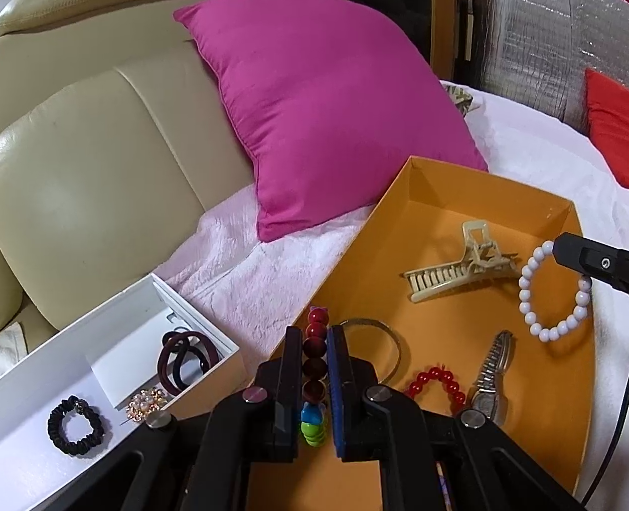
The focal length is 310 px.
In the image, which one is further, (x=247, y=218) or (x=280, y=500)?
(x=247, y=218)

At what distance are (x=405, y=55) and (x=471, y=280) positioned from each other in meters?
0.325

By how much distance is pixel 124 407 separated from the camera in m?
0.184

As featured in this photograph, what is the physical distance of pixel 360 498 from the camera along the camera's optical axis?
0.466 ft

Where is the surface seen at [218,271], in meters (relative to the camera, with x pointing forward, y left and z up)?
(0.294, 0.095, -0.015)

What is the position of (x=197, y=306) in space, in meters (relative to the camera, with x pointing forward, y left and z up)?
(0.270, 0.109, -0.048)

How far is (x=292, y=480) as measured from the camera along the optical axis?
154 mm

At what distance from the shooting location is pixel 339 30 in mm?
306

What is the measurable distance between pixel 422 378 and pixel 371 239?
12.2cm

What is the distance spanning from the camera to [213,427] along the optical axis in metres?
0.063

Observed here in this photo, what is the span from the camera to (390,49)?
0.341m

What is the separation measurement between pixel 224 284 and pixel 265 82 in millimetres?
208

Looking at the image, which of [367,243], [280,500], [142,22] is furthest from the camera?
[142,22]

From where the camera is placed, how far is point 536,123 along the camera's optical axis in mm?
483

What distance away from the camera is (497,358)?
0.621ft

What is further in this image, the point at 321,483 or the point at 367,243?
the point at 367,243

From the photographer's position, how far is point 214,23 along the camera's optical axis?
28.4 cm

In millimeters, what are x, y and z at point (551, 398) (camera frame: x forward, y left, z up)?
(161, -178, -107)

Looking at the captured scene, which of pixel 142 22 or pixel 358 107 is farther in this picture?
pixel 142 22

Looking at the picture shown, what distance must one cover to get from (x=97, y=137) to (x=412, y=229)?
35.8cm

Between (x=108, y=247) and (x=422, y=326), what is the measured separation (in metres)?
0.308

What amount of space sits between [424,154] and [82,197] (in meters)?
0.392

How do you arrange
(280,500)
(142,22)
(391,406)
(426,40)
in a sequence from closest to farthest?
(391,406) → (280,500) → (142,22) → (426,40)
